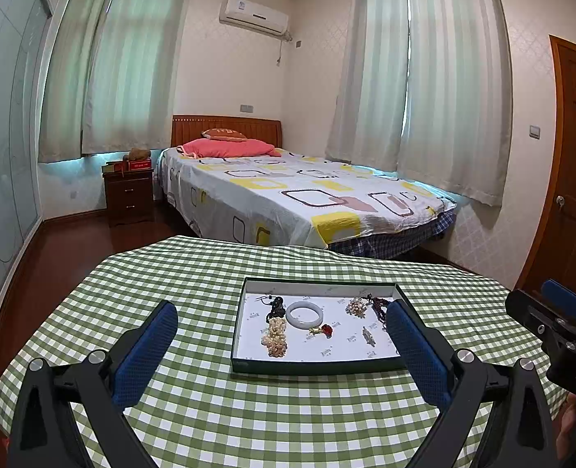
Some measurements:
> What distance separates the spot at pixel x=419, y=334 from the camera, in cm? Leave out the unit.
8.1
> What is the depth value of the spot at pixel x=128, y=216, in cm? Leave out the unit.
190.8
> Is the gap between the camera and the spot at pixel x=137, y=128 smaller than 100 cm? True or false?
false
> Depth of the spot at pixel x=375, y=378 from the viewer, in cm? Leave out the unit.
32.5
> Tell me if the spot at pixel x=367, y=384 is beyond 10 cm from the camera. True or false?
true
